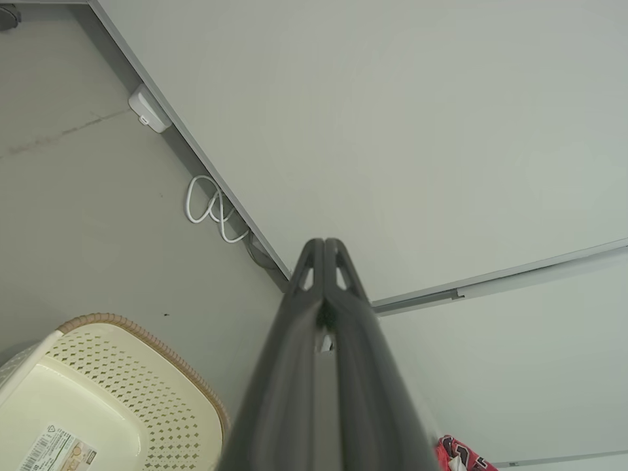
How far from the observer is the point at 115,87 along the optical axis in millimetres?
673

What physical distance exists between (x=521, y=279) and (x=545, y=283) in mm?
59

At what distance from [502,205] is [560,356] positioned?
58.8 cm

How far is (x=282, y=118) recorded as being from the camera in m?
0.666

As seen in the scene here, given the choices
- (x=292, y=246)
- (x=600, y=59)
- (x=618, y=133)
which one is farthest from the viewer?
(x=292, y=246)

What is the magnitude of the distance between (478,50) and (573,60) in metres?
0.166

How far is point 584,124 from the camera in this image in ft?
1.852

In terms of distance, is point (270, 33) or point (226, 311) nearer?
point (270, 33)

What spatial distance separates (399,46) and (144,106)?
0.546 meters

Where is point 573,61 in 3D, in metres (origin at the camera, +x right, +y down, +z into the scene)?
(0.454, -0.306, 0.510)

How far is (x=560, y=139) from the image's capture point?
58.9 centimetres

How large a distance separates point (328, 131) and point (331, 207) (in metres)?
0.189

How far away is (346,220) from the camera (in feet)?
2.596

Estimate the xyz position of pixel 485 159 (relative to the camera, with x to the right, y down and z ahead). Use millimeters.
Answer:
(359, -160, 642)

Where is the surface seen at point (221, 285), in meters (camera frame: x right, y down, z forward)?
(-0.221, 0.119, 0.783)

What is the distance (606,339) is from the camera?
0.851 m

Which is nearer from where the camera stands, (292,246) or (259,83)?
(259,83)

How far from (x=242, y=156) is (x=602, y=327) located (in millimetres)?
1061

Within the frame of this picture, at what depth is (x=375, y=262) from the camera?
0.857 metres

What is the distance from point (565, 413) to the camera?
42.41 inches

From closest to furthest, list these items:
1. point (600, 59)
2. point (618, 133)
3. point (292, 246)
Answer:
point (600, 59) < point (618, 133) < point (292, 246)

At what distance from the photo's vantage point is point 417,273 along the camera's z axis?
33.69 inches

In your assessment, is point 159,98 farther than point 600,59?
Yes
